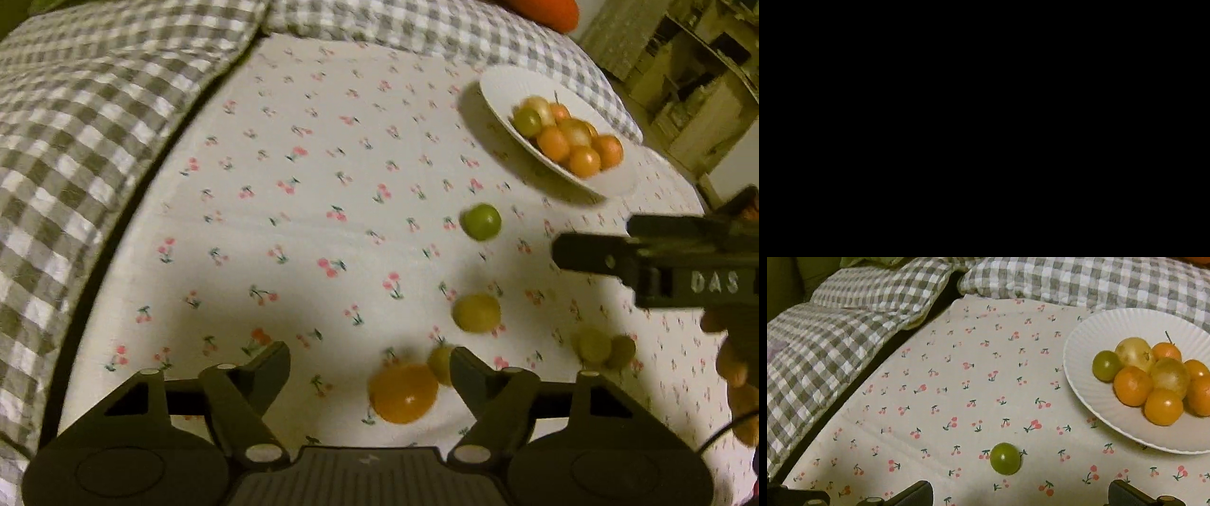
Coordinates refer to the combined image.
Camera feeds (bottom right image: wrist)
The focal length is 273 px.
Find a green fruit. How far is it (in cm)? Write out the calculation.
Location: (1006, 458)
Endpoints: (994, 446), (1017, 471)
Apparent span = sqrt((1017 - 994)^2 + (471 - 446)^2) = 34 px
Real span ≈ 3.0 cm
Depth = focal length * real span / apparent span = 273 * 3.0 / 34 = 24.1 cm
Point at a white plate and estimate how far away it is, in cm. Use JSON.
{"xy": [1078, 343], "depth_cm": 27.9}
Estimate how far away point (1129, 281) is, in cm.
34.0
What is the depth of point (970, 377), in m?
0.32
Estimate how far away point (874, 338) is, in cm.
34.2
